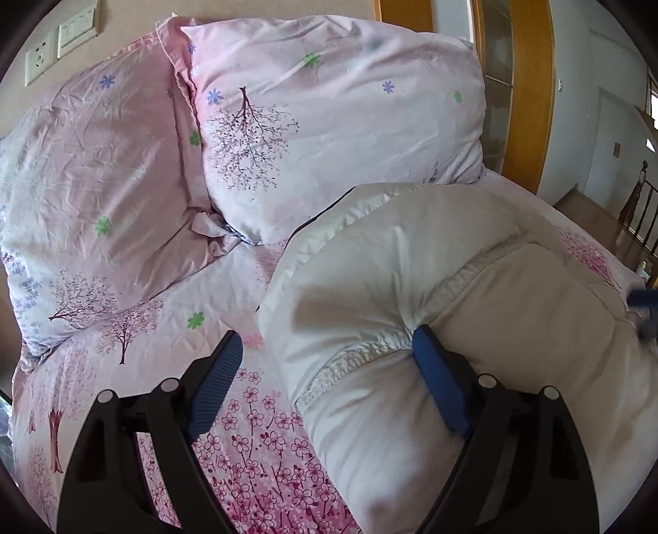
- depth difference (point (532,209) farther than point (302,212)): 0.057 m
- point (423,144) depth value: 0.321 m
- point (310,67) range from camera: 0.241 m
- point (186,380) z-depth: 0.073 m
- depth to point (451,74): 0.282 m
